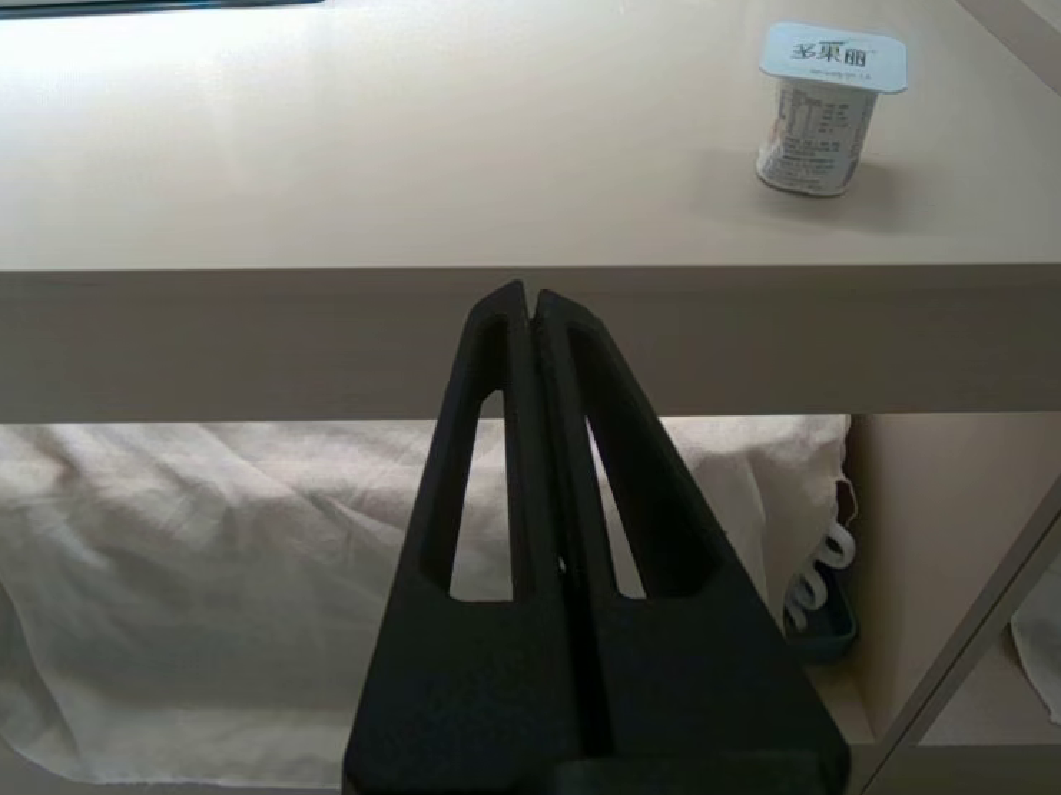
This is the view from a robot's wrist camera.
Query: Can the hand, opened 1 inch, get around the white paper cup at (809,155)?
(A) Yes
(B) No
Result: B
